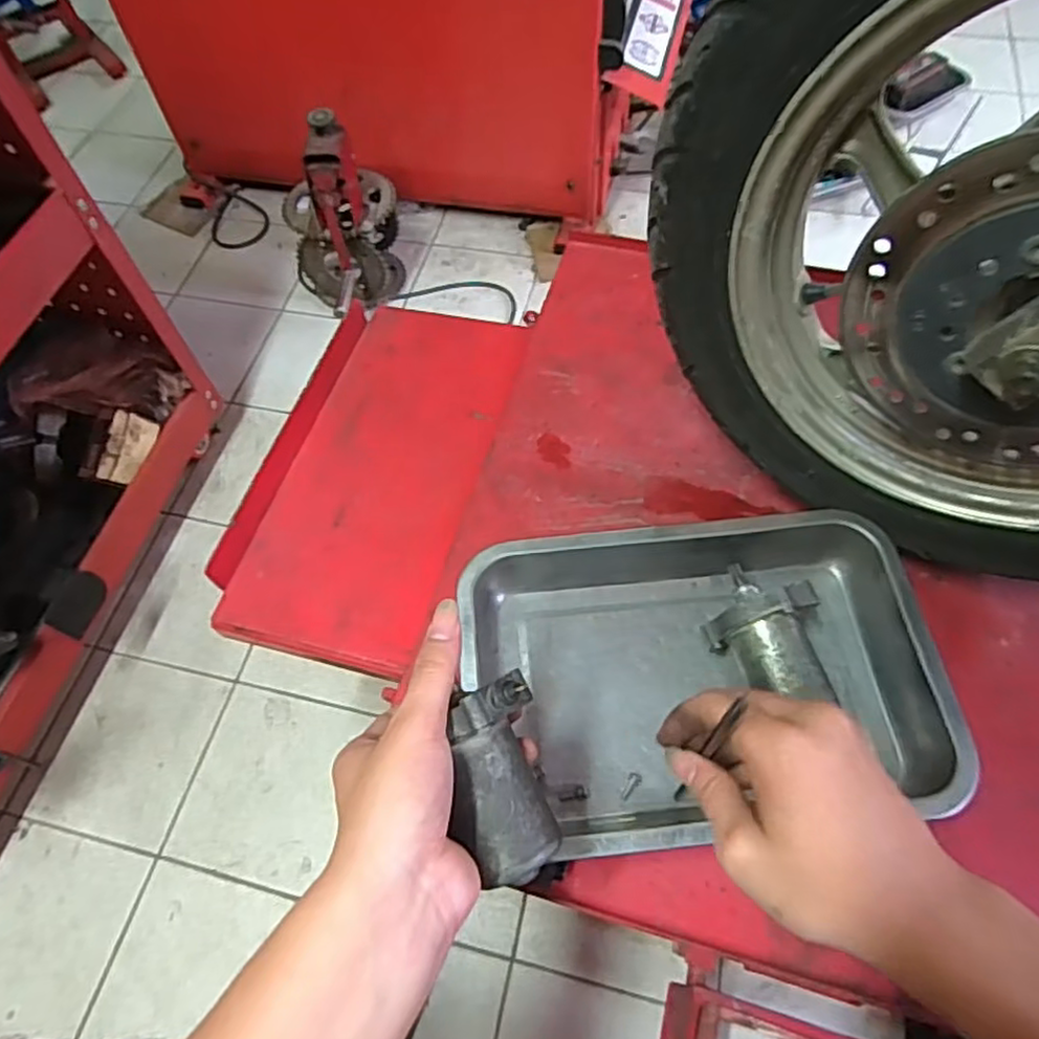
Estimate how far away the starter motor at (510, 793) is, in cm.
34.4
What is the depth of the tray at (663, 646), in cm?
48.5
